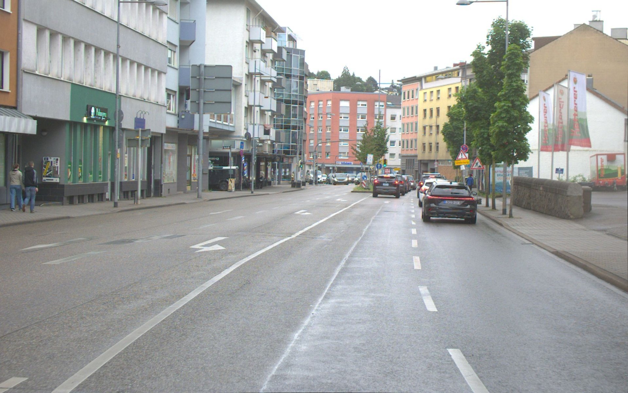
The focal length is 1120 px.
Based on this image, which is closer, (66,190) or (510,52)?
(66,190)

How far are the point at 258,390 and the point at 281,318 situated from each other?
13.8ft

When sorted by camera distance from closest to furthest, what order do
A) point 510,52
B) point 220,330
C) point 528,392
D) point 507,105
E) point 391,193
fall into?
point 528,392
point 220,330
point 507,105
point 510,52
point 391,193

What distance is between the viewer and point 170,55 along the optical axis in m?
62.5

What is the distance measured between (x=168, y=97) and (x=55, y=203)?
20021 millimetres

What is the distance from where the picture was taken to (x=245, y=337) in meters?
10.9

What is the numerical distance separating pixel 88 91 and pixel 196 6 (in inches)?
1018

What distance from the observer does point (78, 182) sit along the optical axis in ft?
154

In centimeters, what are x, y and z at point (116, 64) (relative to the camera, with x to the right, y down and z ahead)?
(-913, -595, 5245)

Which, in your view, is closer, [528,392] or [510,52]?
[528,392]

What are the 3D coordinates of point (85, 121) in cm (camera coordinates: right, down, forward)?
(-955, -299, 4716)

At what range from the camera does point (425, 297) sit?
1516cm

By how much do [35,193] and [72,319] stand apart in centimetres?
2806

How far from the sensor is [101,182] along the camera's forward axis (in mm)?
50484

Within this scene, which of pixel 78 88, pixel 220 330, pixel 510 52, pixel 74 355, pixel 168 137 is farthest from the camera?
pixel 168 137

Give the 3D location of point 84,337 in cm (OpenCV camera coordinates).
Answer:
(-212, 134, 1041)

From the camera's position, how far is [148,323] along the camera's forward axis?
11.6m

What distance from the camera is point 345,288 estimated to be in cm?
1645

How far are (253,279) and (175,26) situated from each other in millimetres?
49034

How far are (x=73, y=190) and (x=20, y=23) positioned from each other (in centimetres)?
915

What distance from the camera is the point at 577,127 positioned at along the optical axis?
44736mm

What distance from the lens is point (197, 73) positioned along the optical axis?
68.7m
